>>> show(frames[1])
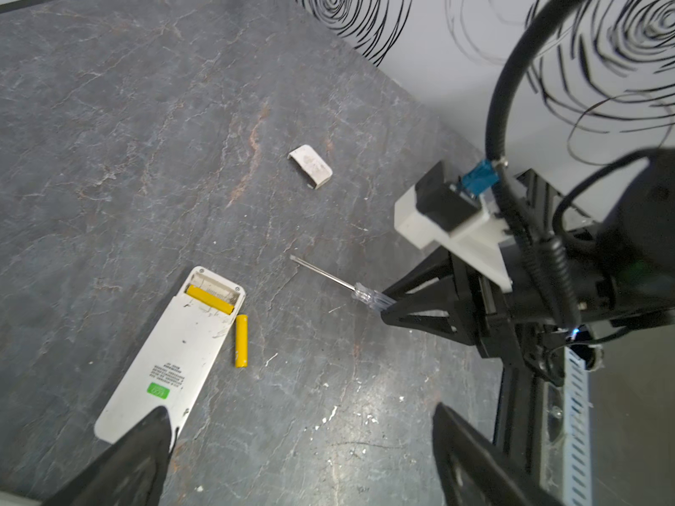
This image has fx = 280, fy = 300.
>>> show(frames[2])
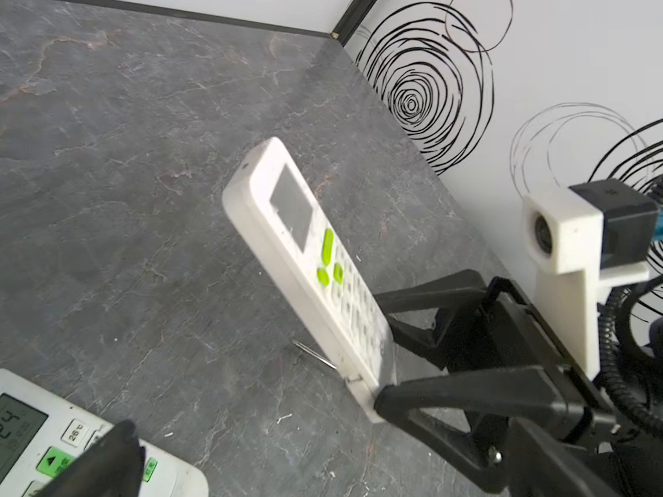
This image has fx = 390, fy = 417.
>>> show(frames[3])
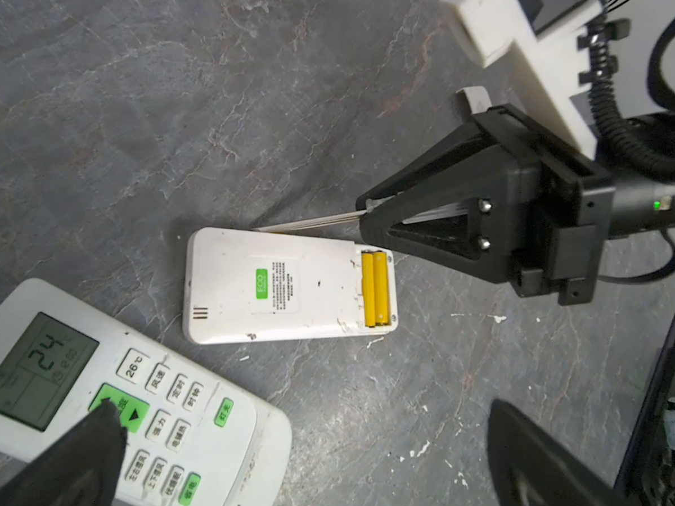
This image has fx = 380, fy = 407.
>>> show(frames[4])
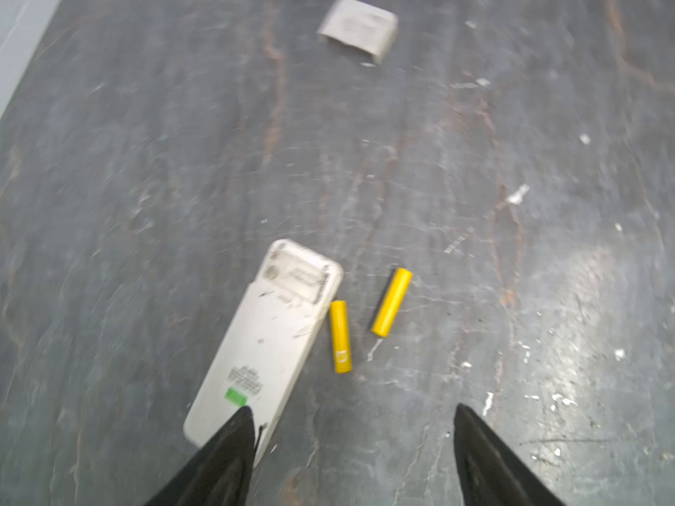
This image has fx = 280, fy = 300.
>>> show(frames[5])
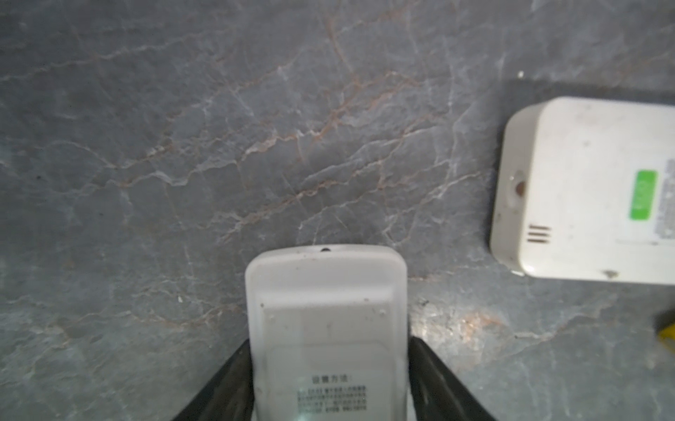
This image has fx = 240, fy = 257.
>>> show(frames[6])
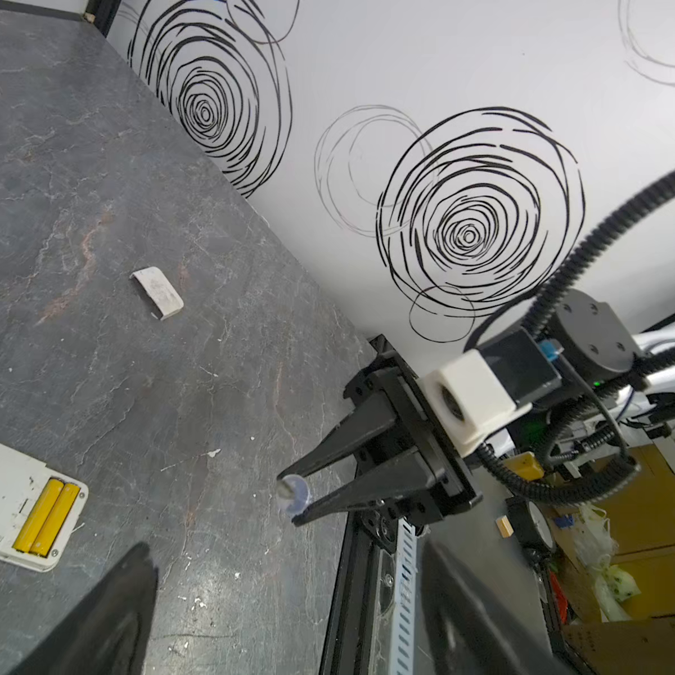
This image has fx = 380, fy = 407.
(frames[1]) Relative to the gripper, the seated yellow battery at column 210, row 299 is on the left.
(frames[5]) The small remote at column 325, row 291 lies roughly 1.4 inches from the fingertips.
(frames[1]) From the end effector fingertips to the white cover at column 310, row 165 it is 12.5 inches.
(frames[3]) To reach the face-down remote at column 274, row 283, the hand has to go left.
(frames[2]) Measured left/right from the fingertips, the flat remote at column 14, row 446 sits 6.5 inches left.
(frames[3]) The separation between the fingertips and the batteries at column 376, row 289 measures 6.0 inches.
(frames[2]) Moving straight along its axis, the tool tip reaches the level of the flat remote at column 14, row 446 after 2.9 inches.
